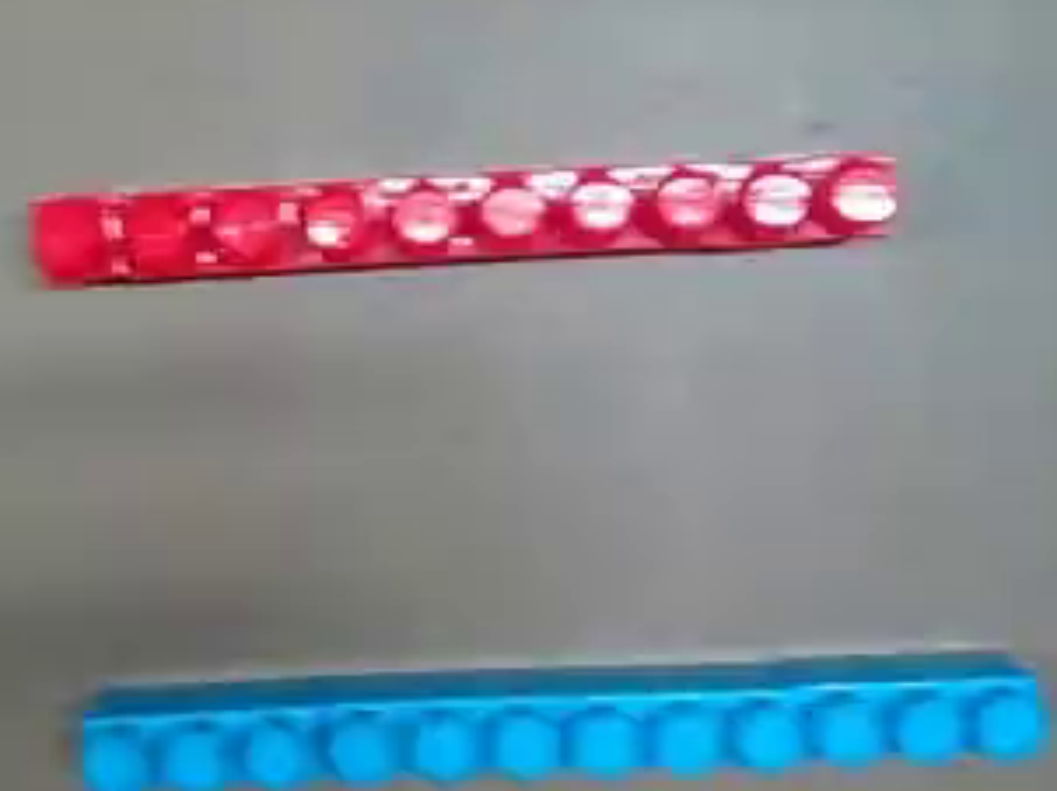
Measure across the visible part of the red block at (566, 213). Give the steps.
Real size ≈ 30.9 cm
Edges: (32, 242), (896, 196)
Size in pixels = √((896 - 32)² + (242 - 196)²) = 865 px
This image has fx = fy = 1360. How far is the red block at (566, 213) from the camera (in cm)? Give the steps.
Depth = focal length · real size / size in pixels = 1360 · 30.9 / 865 = 48.6 cm
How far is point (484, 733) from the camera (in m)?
0.527
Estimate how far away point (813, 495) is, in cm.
55.4
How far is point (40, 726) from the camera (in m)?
0.572
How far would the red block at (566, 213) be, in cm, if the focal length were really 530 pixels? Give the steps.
Depth = focal length · real size / size in pixels = 530 · 30.9 / 865 = 18.9 cm
